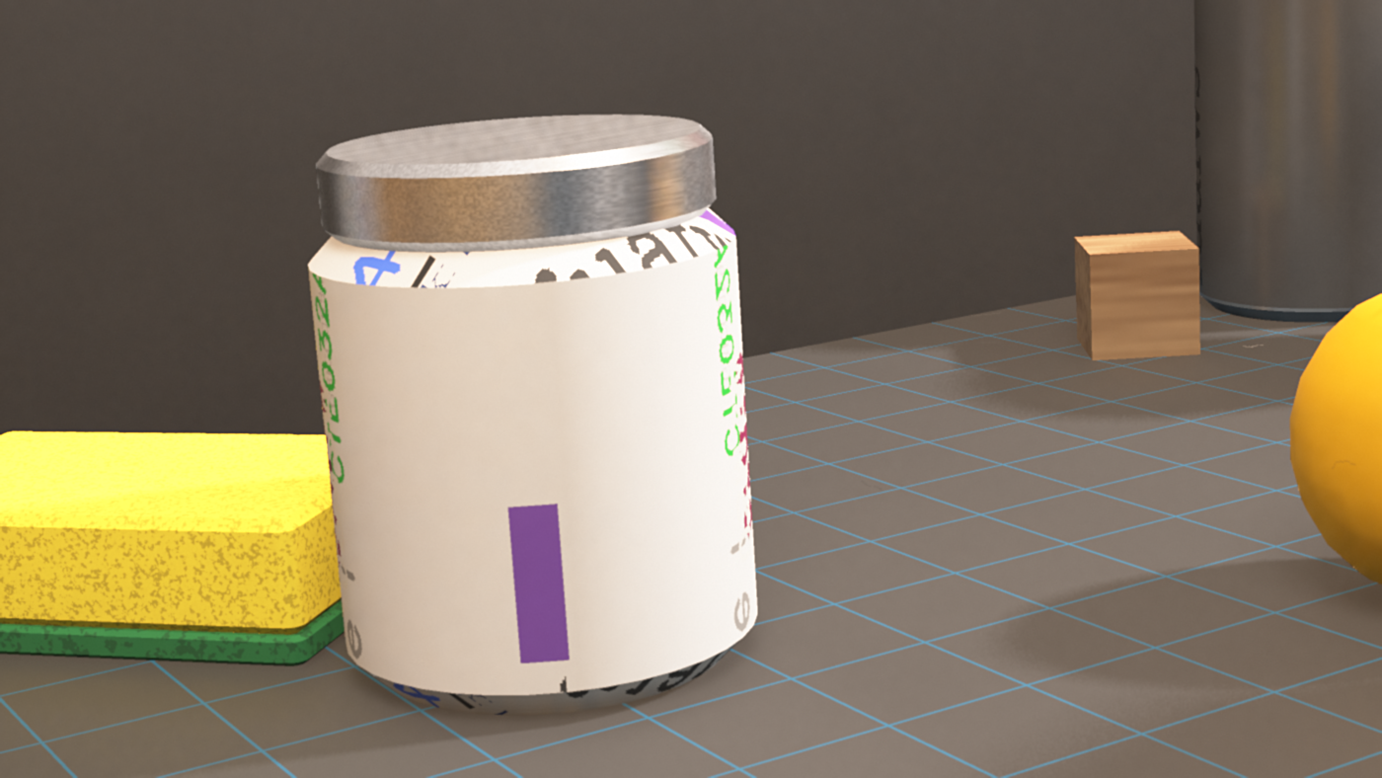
Q: how about the block at pixel (x=1137, y=295), is it farther than 300 millimeters from the camera
A: Yes
Q: What depth does the camera see pixel (x=481, y=686) at?
A: Approximately 401 millimeters
Q: which one closer to camera, pixel (x=78, y=603) or the jar at pixel (x=534, y=410)?
A: The jar at pixel (x=534, y=410)
Q: How far away does the sponge at pixel (x=168, y=547) sit from the point where this was shot?
A: Approximately 441 millimeters
